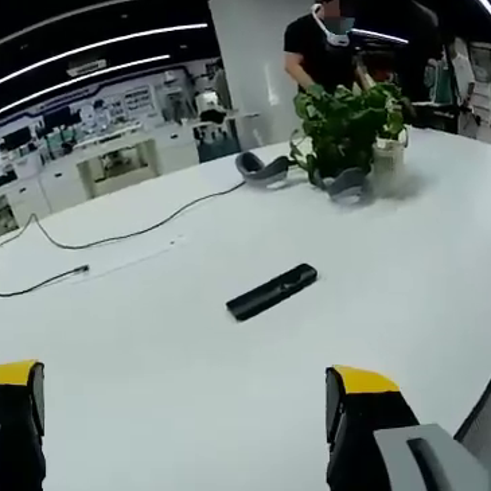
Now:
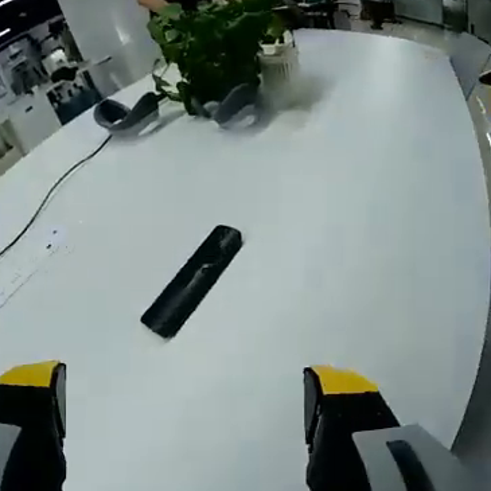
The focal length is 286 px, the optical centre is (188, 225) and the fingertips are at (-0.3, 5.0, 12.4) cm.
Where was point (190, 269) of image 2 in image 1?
[273, 284]
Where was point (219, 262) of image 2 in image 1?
[295, 286]
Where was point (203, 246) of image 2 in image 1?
[288, 273]
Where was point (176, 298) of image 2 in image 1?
[257, 298]
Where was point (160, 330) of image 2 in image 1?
[239, 315]
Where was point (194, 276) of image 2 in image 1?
[274, 289]
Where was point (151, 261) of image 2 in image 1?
[247, 273]
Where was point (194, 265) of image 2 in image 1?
[277, 283]
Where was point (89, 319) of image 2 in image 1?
[186, 296]
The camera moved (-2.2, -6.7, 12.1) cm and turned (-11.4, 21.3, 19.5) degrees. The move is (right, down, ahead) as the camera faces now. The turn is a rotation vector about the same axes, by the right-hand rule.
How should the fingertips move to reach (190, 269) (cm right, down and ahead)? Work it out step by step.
Match in image 1: (273, 284)
Lens distortion: small
Corrected for the turn = (273, 284) rotated by (11.4, -21.3, -19.5) degrees = (170, 213)
Shift in y = 213 - 269 = -56 px
Pixels from centre = 213 - 225 = -12 px
Depth = (focal length * move down - pixels from centre * move ahead) / shift = (286 * (-6.7) - (-12) * 12.1) / (-56) = (-1916.2 - (-145.2)) / (-56) = -1771 / (-56) = 31.6 cm
Right of the camera = (x - centre x) * depth / focal length = (190 - 188) * 31.6 / 286 = 0.2 cm
Down from the camera = (y - centre y) * depth / focal length = (269 - 225) * 31.6 / 286 = 4.9 cm
From the fingertips = (right, down, depth) - fingertips = (0.2, 4.9, 31.6) - (-0.3, 5.0, 12.4) = (0.5, -0.1, 19.2) cm
If I closed now, would that point be between the fingertips? no
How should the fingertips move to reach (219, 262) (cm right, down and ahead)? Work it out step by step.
Match in image 1: (295, 286)
Lens distortion: small
Corrected for the turn = (295, 286) rotated by (11.4, -21.3, -19.5) degrees = (189, 208)
Shift in y = 208 - 262 = -54 px
Pixels from centre = 208 - 225 = -17 px
Depth = (focal length * move down - pixels from centre * move ahead) / shift = (286 * (-6.7) - (-17) * 12.1) / (-54) = (-1916.2 - (-205.7)) / (-54) = -1710.5 / (-54) = 31.7 cm
Right of the camera = (x - centre x) * depth / focal length = (219 - 188) * 31.7 / 286 = 3.4 cm
Down from the camera = (y - centre y) * depth / focal length = (262 - 225) * 31.7 / 286 = 4.1 cm
From the fingertips = (right, down, depth) - fingertips = (3.4, 4.1, 31.7) - (-0.3, 5.0, 12.4) = (3.7, -0.9, 19.3) cm
If I closed now, would that point be between the fingertips? no
